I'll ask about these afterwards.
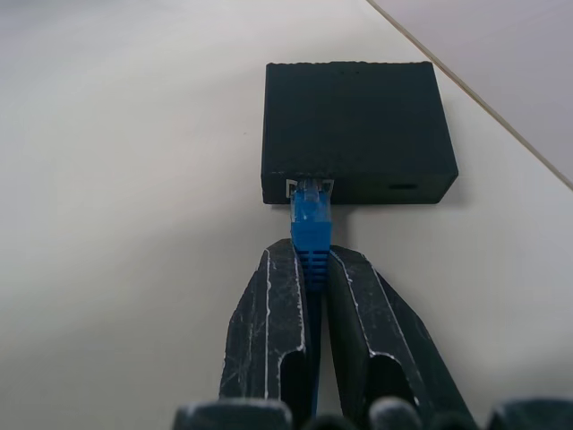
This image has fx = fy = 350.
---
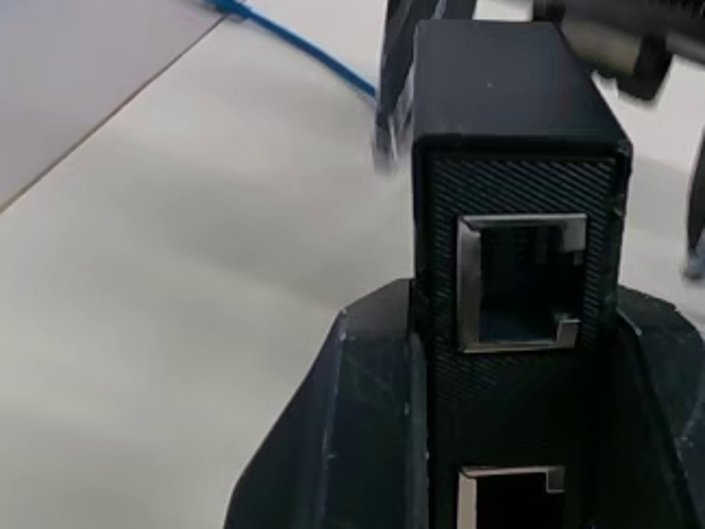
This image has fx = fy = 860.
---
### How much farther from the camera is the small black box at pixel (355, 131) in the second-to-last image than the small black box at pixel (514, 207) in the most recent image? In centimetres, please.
2.3 cm.

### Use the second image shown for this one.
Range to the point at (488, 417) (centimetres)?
8.4 cm.

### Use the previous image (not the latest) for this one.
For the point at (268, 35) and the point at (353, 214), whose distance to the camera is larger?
The point at (268, 35).

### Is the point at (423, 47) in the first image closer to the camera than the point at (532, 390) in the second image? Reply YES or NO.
NO.

